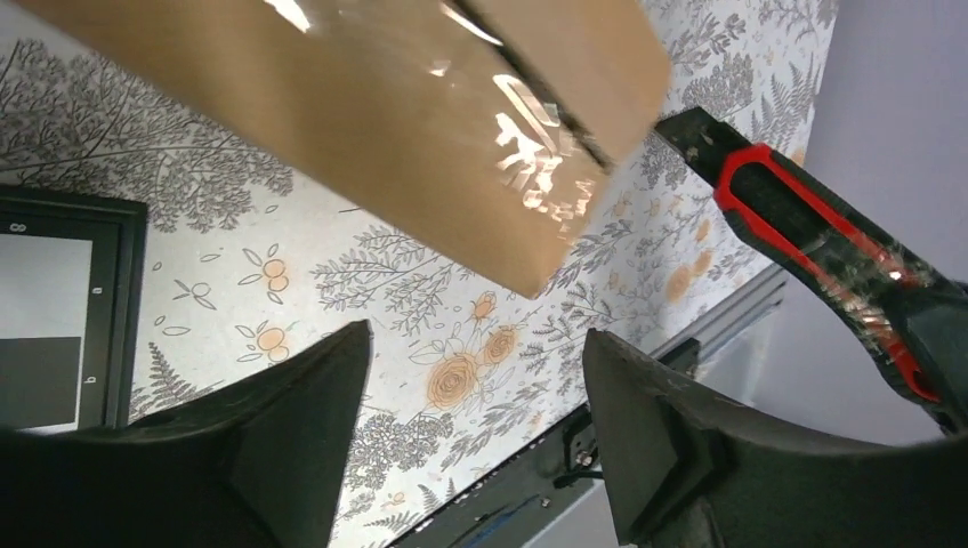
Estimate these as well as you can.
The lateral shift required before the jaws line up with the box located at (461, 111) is 0.5cm to the left.
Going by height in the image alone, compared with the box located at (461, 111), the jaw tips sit lower.
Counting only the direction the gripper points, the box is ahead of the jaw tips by 3.8cm.
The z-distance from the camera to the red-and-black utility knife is 17.8cm.
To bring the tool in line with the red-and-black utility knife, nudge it right.
